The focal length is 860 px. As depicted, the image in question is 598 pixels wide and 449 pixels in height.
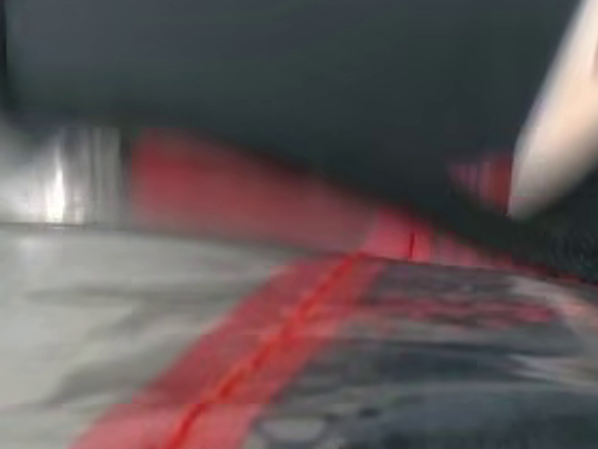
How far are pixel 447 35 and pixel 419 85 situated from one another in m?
0.016

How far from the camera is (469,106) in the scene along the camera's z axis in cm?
19.6

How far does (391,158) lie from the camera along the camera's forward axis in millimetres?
195

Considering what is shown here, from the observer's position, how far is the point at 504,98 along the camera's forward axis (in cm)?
19.5

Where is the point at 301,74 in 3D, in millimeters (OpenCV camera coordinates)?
(1, -36, 209)

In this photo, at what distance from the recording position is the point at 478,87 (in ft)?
0.649

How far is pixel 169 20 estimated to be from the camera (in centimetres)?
22.3

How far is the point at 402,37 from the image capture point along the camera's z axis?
208 millimetres

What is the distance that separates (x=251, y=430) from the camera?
120 mm

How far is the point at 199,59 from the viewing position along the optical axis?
0.706ft

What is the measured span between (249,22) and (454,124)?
61 mm

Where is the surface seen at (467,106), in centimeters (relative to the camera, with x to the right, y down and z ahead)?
(3.9, -2.7, 19.6)

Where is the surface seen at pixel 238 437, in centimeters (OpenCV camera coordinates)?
(-0.8, 2.9, 11.8)

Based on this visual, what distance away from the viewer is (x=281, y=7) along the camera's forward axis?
0.220 m
